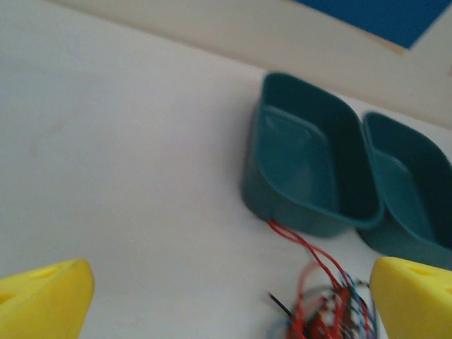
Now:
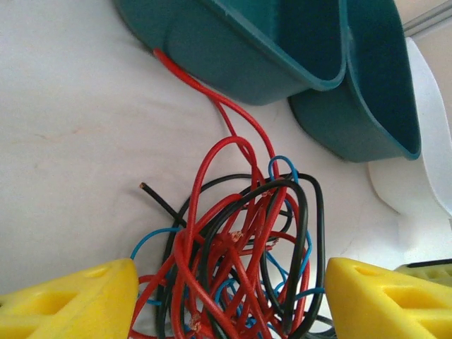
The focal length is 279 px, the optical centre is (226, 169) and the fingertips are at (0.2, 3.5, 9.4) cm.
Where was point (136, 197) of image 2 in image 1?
[263, 302]
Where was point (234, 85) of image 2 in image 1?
[313, 230]
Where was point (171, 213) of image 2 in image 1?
[285, 311]
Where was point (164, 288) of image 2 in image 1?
out of view
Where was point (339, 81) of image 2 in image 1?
[379, 218]
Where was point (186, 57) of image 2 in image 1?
[282, 221]
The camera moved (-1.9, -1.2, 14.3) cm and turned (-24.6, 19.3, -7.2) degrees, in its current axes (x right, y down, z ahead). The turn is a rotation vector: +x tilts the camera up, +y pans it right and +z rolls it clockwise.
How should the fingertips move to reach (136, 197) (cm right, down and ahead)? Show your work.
In image 1: (263, 302)
Lens distortion: small
Corrected for the turn = (263, 302) rotated by (24.6, -19.3, 7.2) degrees = (159, 171)
Parallax in y = 171 − 197 = -26 px
Pixels from centre = 171 − 169 = 2 px
Depth = (focal length × move down − pixels from centre × move ahead) / parallax = (279 × (-1.2) − 2 × 14.3) / (-26) = (-334.8 − 28.6) / (-26) = -363.4 / (-26) = 14.0 cm
Right of the camera = (x − centre x) × depth / focal length = (136 − 226) × 14.0 / 279 = -4.5 cm
Down from the camera = (y − centre y) × depth / focal length = (197 − 169) × 14.0 / 279 = 1.4 cm
From the fingertips = (right, down, depth) − fingertips = (-4.5, 1.4, 14.0) − (0.2, 3.5, 9.4) = (-4.7, -2.1, 4.6) cm
Between the fingers? no
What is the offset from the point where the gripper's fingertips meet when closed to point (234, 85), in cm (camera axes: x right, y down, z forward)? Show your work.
In image 1: (313, 230)
Lens distortion: small
Corrected for the turn = (313, 230) rotated by (24.6, -19.3, 7.2) degrees = (215, 112)
Parallax in y = 112 − 85 = 27 px
Pixels from centre = 112 − 169 = -57 px
Depth = (focal length × move down − pixels from centre × move ahead) / parallax = (279 × (-1.2) − (-57) × 14.3) / 27 = (-334.8 − (-815.1)) / 27 = 480.3 / 27 = 17.8 cm
Right of the camera = (x − centre x) × depth / focal length = (234 − 226) × 17.8 / 279 = 0.5 cm
Down from the camera = (y − centre y) × depth / focal length = (85 − 169) × 17.8 / 279 = -5.4 cm
From the fingertips = (right, down, depth) − fingertips = (0.5, -5.4, 17.8) − (0.2, 3.5, 9.4) = (0.3, -8.9, 8.4) cm
Between the fingers? no
